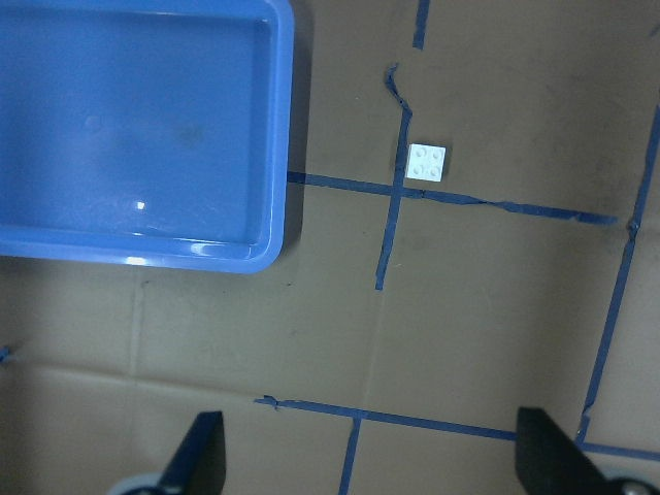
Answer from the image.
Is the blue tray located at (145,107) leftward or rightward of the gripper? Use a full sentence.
Relative to my fingers, the blue tray located at (145,107) is on my left.
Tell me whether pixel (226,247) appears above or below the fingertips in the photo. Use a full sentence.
In the photo, pixel (226,247) is above the fingertips.
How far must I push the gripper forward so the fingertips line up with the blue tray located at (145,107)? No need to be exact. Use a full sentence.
The forward distance from the fingertips along the tool axis to the blue tray located at (145,107) is 13 in.
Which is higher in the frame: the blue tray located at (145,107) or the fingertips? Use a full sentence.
In the frame, the blue tray located at (145,107) appears higher than the fingertips.
